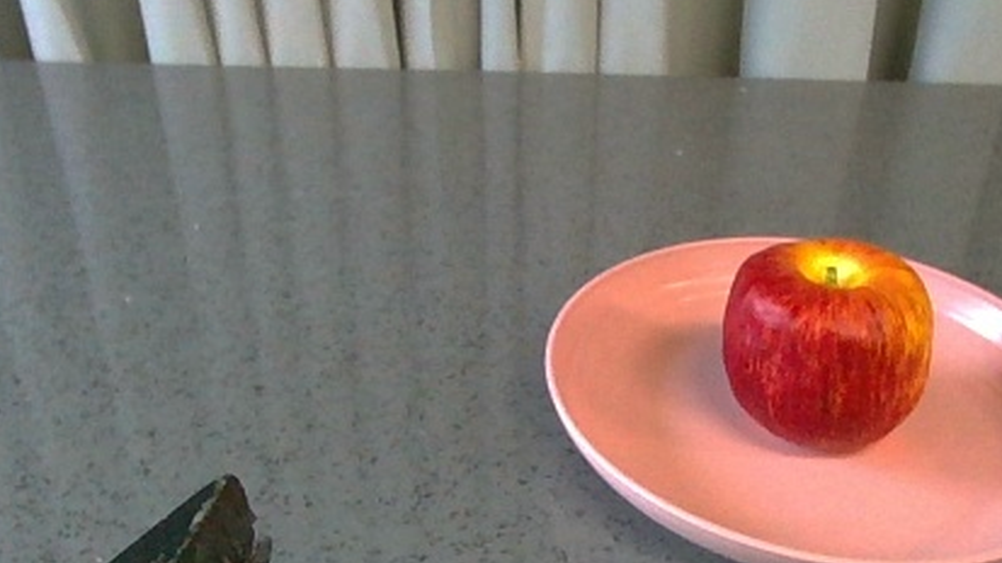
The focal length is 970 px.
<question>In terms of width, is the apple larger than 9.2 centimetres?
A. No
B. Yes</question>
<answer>A.</answer>
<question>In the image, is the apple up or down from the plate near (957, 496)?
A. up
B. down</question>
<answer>A.</answer>
